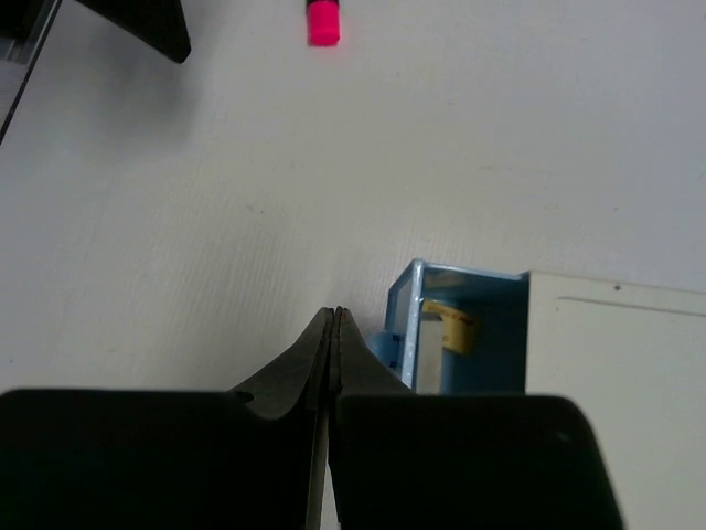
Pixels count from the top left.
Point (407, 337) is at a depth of 6.9 inches.
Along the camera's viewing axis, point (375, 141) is 14.1 inches out.
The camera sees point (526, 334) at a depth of 6.7 inches.
